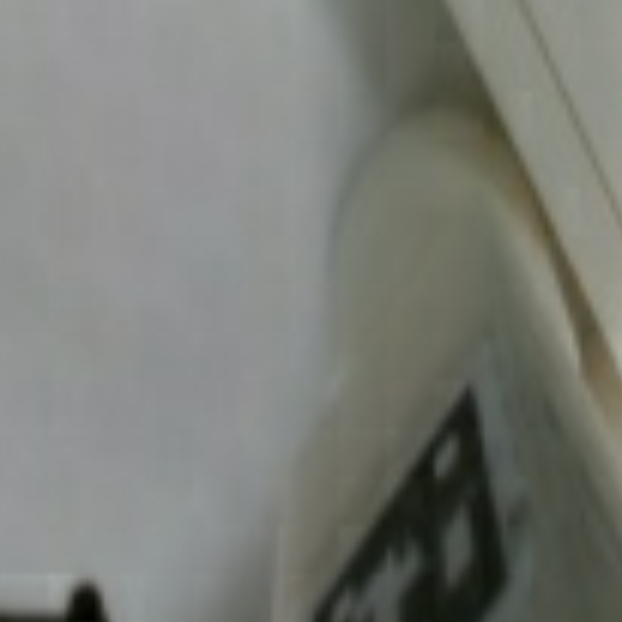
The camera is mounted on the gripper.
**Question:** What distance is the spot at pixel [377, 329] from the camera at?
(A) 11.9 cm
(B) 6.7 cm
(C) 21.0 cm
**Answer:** (A)

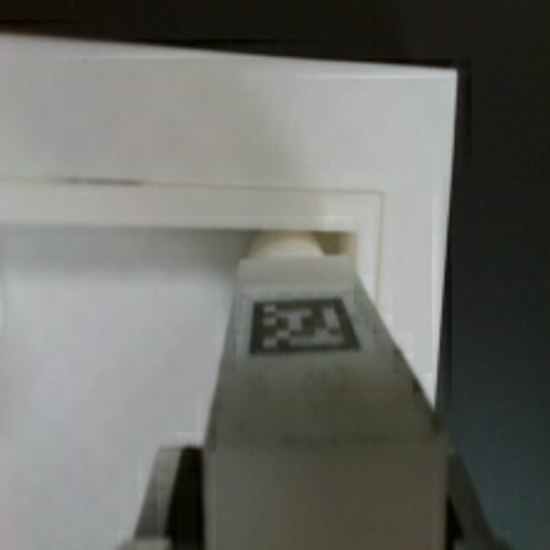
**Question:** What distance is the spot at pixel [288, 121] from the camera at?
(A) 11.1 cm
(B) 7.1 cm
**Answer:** (A)

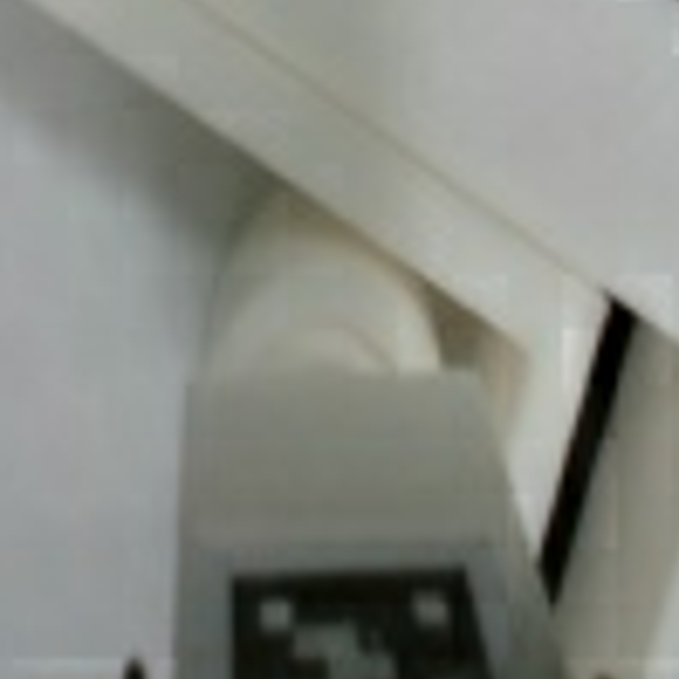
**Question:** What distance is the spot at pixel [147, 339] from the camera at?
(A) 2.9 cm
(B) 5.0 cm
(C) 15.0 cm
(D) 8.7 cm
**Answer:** (C)

